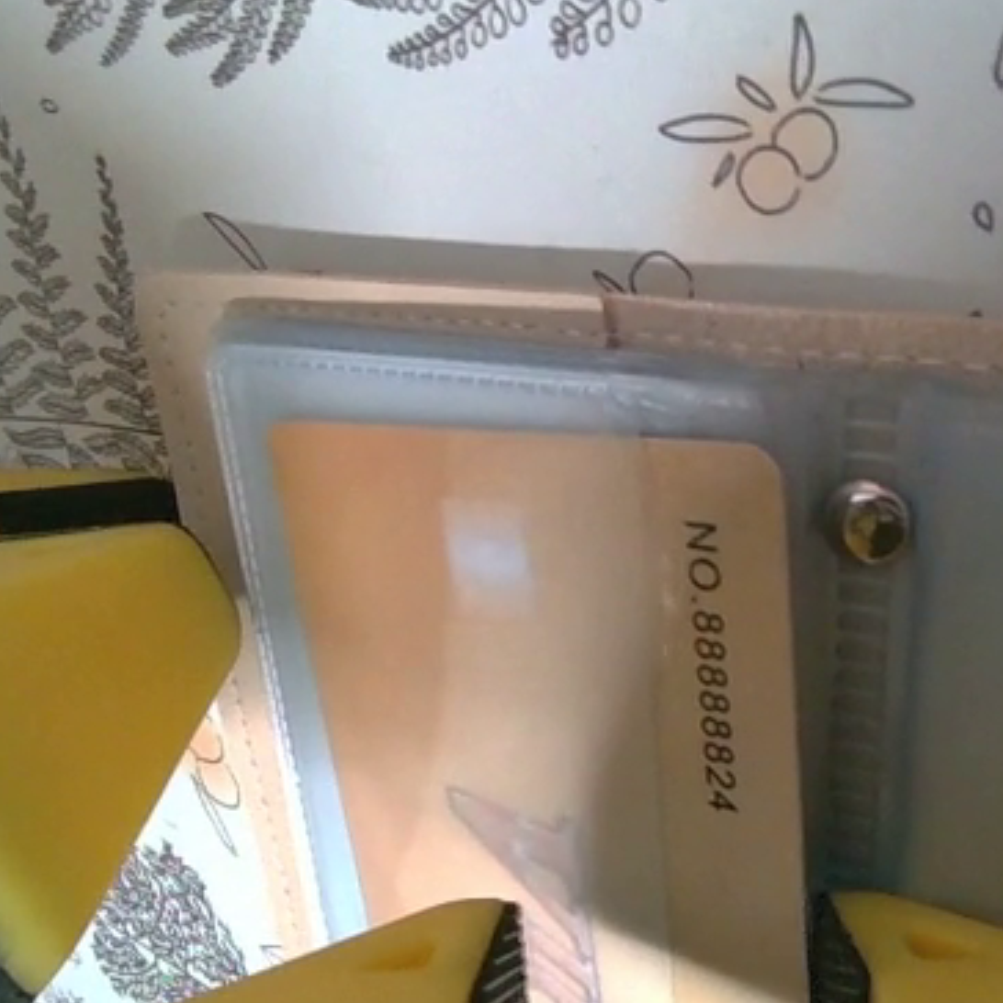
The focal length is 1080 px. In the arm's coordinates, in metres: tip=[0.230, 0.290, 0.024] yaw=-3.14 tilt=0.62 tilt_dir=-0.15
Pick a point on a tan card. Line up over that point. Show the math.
Tan card: at (546, 615)
Spot straight below the gripper: (690, 922)
Offset right in the picture: about -0.014 m
Offset up in the picture: about 0.026 m
Picture right, in the arm's axes = (cos(yaw), sin(yaw)) = (cos(-3.14), sin(-3.14)) = (-1.000, -0.002)
Picture up, in the arm's axes = (-sin(yaw), cos(yaw)) = (0.002, -1.000)
Move = offset right * picture right + offset up * picture up = -0.014 * (-1.000, -0.002) + 0.026 * (0.002, -1.000) = (0.014, -0.026) m
Goal = tip + move = (0.230, 0.290) + (0.014, -0.026) = (0.244, 0.264) m
Distance to move = sqrt(0.014^2 + (-0.026)^2) = 0.030 m
Already lined up (within 0.02 m)? 0.030 >= 0.02, so no
